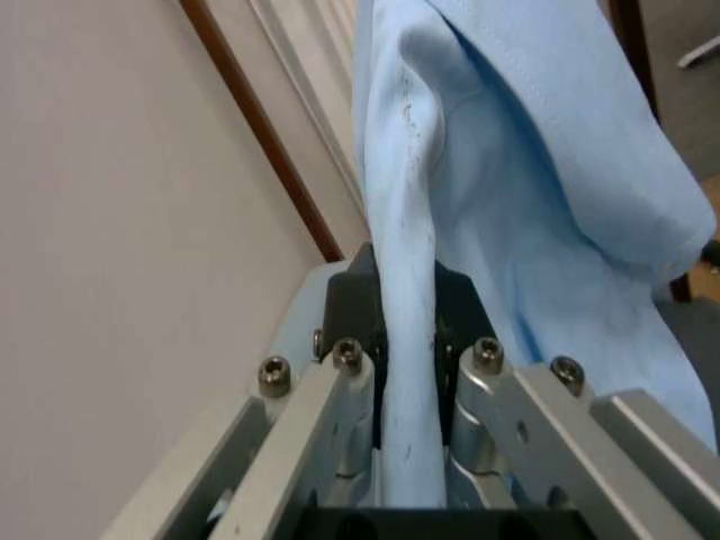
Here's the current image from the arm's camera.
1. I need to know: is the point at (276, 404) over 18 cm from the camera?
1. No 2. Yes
1.
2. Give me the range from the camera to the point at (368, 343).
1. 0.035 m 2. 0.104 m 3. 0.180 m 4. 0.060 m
2.
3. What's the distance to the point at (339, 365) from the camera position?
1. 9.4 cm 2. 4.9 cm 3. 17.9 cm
1.
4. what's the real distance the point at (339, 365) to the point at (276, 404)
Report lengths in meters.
0.017 m
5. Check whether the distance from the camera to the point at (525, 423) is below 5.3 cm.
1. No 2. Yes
1.
